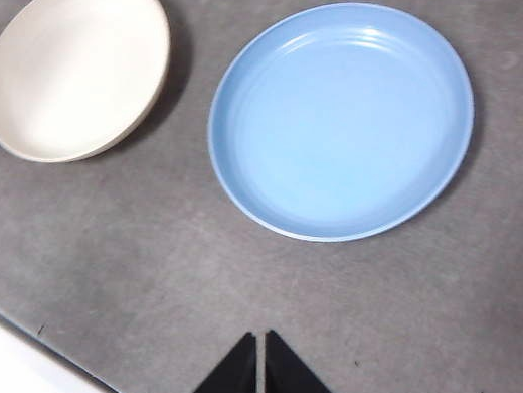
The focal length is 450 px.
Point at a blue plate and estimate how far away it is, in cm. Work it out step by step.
Location: (341, 120)
Endpoints: (208, 122), (473, 122)
Size in the image = 473 - 208 = 265 px
Physical size ≈ 20.1 cm
Distance from the camera = focal length × physical size / size in the image = 450 × 20.1 / 265 = 34.1 cm
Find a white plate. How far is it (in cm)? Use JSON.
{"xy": [74, 74], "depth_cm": 45.1}
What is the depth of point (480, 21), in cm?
36.8
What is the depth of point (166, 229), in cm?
39.0
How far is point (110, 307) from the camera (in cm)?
38.3
